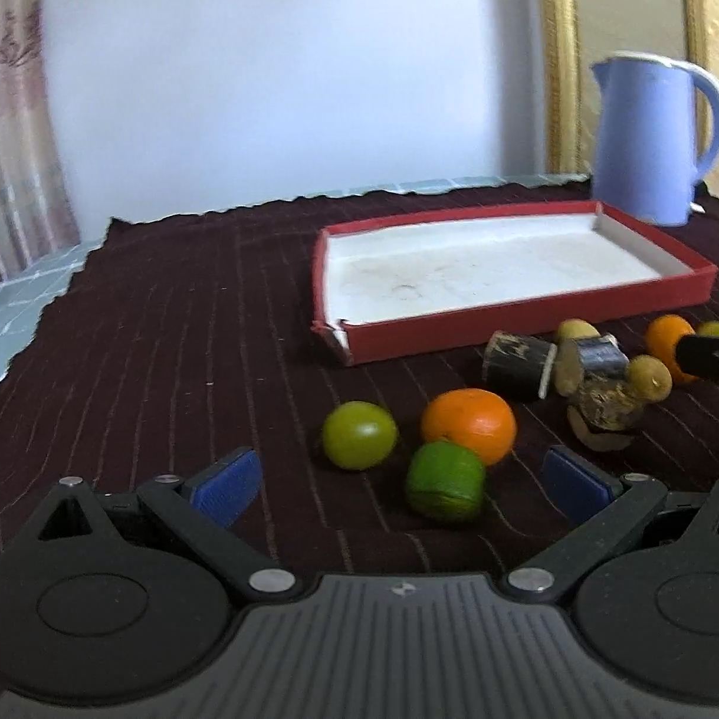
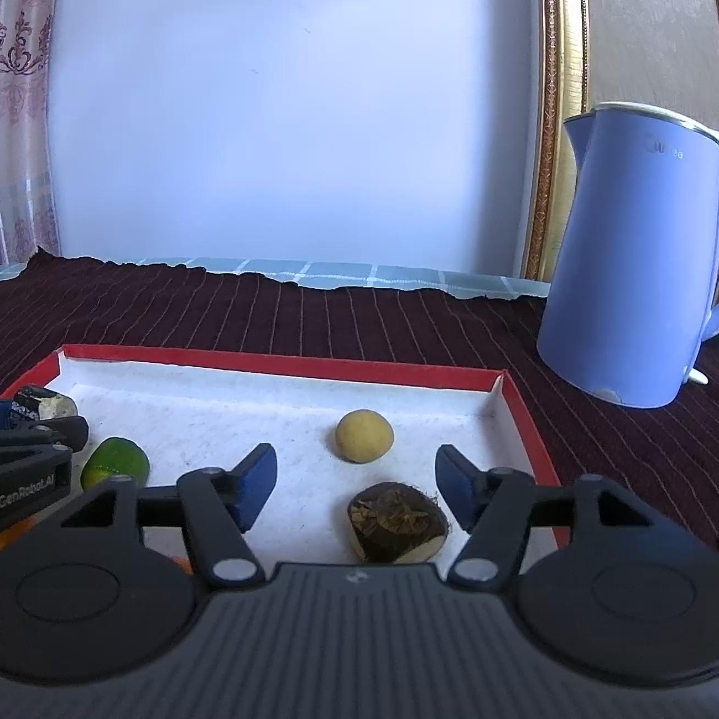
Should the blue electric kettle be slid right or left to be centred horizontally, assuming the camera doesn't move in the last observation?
left
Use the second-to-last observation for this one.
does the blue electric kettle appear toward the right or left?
right
